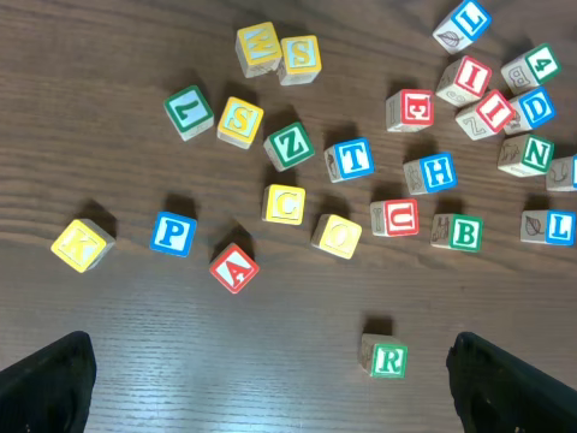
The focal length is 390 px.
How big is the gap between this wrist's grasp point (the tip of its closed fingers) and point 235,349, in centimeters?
26.3

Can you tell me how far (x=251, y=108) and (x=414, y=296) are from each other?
22.7 cm

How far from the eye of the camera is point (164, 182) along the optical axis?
33.0 centimetres

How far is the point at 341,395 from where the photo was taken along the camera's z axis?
1.180 feet

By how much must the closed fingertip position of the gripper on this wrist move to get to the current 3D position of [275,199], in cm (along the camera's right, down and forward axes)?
(-0.5, -4.8, 22.4)

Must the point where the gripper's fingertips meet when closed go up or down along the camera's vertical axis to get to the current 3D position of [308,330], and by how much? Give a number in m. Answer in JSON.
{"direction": "down", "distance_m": 0.069}

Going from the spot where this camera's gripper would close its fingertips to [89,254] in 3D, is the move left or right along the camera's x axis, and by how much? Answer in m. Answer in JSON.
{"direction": "left", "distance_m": 0.146}

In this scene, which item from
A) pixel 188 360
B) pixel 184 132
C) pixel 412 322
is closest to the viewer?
pixel 184 132

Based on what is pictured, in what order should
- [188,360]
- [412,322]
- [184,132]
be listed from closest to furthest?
[184,132] → [188,360] → [412,322]

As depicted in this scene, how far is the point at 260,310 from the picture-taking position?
346 mm

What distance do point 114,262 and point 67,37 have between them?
193 mm

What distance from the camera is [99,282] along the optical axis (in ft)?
1.047

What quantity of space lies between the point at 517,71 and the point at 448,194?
131mm

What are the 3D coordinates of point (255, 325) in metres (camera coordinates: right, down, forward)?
(-0.030, 0.096, 0.345)

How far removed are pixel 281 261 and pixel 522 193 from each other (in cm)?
25.1

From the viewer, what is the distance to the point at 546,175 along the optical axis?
0.400 m

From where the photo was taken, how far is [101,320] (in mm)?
319

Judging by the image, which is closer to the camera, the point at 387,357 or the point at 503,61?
the point at 387,357

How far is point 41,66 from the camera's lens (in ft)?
1.024

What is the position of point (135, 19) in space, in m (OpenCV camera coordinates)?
(-0.132, -0.169, 0.327)

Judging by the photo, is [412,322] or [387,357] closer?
[387,357]

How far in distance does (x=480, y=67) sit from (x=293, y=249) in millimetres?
232

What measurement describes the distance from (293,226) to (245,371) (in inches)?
5.29

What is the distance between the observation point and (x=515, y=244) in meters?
0.395

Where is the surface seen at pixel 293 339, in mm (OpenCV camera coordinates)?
(4, 111, 351)

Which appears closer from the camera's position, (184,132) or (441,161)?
(184,132)

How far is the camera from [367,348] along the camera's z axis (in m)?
0.348
